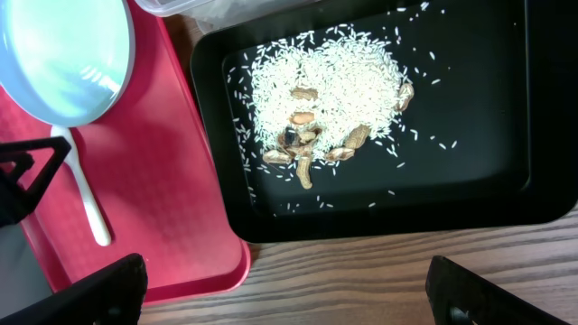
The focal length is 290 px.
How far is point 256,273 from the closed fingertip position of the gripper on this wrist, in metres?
0.249

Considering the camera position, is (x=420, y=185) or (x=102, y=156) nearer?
(x=420, y=185)

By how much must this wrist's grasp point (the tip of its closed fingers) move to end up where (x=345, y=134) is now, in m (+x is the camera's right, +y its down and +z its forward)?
(0.053, -0.059, 0.167)

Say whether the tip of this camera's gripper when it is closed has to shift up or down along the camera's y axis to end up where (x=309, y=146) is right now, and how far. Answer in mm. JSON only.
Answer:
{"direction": "up", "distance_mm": 49}

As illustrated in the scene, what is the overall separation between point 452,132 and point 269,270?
226mm

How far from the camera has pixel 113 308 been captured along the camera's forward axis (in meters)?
0.079

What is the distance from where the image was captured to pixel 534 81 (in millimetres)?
220

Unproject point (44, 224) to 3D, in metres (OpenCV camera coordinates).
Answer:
(-0.321, 0.083, 0.385)

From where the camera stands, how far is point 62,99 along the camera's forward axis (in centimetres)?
32.7

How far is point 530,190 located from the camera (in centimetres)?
23.7

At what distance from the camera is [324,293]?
31.1 centimetres

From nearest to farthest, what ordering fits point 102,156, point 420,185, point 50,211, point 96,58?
point 420,185
point 96,58
point 102,156
point 50,211

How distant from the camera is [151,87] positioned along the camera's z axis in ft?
0.988

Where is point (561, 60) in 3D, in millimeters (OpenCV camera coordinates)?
(189, -69, 199)

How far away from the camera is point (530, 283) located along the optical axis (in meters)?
0.259

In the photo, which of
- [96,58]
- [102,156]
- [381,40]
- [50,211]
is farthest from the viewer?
[50,211]

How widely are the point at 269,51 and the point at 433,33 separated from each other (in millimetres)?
135

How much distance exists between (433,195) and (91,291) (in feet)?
0.855

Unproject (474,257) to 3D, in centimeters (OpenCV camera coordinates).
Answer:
(17.2, 8.8, 26.5)

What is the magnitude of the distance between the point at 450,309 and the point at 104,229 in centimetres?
38.5

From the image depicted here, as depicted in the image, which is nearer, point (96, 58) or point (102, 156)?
point (96, 58)

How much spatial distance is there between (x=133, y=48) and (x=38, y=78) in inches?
5.45

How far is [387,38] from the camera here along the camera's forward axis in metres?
0.238

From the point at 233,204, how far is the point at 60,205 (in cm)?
25.4

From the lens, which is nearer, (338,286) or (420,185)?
(420,185)

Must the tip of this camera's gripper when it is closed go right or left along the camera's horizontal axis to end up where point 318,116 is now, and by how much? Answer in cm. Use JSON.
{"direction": "right", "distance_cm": 2.9}

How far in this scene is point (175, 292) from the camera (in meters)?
0.352
